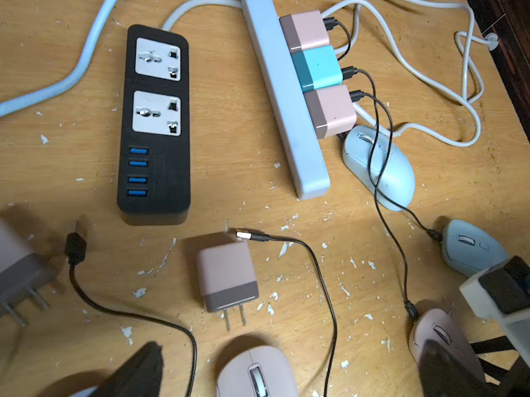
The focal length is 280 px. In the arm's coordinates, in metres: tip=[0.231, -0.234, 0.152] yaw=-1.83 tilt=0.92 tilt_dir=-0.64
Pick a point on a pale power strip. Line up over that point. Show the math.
Pale power strip: at (281, 86)
Going straight down, the gripper lands at: (207, 329)
Error right in the picture ≈ 0.043 m
Error up in the picture ≈ 0.199 m
Picture right, in the arm's axes = (cos(yaw), sin(yaw)) = (cos(-1.83), sin(-1.83)) = (-0.256, -0.967)
Picture up, in the arm's axes = (-sin(yaw), cos(yaw)) = (0.967, -0.256)
Move = error right · picture right + error up · picture up = 0.043 · (-0.256, -0.967) + 0.199 · (0.967, -0.256) = (0.181, -0.093) m
New position = tip + move = (0.231, -0.234) + (0.181, -0.093) = (0.412, -0.327) m
Length of the move = √(0.181² + (-0.093)²) = 0.203 m
Lined up to begin with (within 0.02 m)? 0.203 ≥ 0.02, so no
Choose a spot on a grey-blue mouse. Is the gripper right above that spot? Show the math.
Grey-blue mouse: at (474, 247)
Going straight down, the gripper lands at: (207, 329)
Error right in the picture ≈ 0.303 m
Error up in the picture ≈ 0.079 m
Picture right, in the arm's axes = (cos(yaw), sin(yaw)) = (cos(-1.83), sin(-1.83)) = (-0.256, -0.967)
Picture up, in the arm's axes = (-sin(yaw), cos(yaw)) = (0.967, -0.256)
Move = error right · picture right + error up · picture up = 0.303 · (-0.256, -0.967) + 0.079 · (0.967, -0.256) = (-0.001, -0.313) m
New position = tip + move = (0.231, -0.234) + (-0.001, -0.313) = (0.230, -0.547) m
Length of the move = √((-0.001)² + (-0.313)²) = 0.313 m
Lined up (within 0.02 m)? 0.313 ≥ 0.02, so no
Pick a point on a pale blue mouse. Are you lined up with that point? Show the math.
Pale blue mouse: at (399, 180)
Going straight down, the gripper lands at: (207, 329)
Error right in the picture ≈ 0.192 m
Error up in the picture ≈ 0.140 m
Picture right, in the arm's axes = (cos(yaw), sin(yaw)) = (cos(-1.83), sin(-1.83)) = (-0.256, -0.967)
Picture up, in the arm's axes = (-sin(yaw), cos(yaw)) = (0.967, -0.256)
Move = error right · picture right + error up · picture up = 0.192 · (-0.256, -0.967) + 0.140 · (0.967, -0.256) = (0.086, -0.222) m
New position = tip + move = (0.231, -0.234) + (0.086, -0.222) = (0.317, -0.456) m
Length of the move = √(0.086² + (-0.222)²) = 0.238 m
Lined up (within 0.02 m)? 0.238 ≥ 0.02, so no
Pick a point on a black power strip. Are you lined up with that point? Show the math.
Black power strip: at (155, 120)
Going straight down, the gripper lands at: (207, 329)
Error right in the picture ≈ -0.059 m
Error up in the picture ≈ 0.144 m
Picture right, in the arm's axes = (cos(yaw), sin(yaw)) = (cos(-1.83), sin(-1.83)) = (-0.256, -0.967)
Picture up, in the arm's axes = (-sin(yaw), cos(yaw)) = (0.967, -0.256)
Move = error right · picture right + error up · picture up = -0.059 · (-0.256, -0.967) + 0.144 · (0.967, -0.256) = (0.154, 0.020) m
New position = tip + move = (0.231, -0.234) + (0.154, 0.020) = (0.385, -0.214) m
Length of the move = √(0.154² + 0.020²) = 0.155 m
Lined up (within 0.02 m)? 0.155 ≥ 0.02, so no
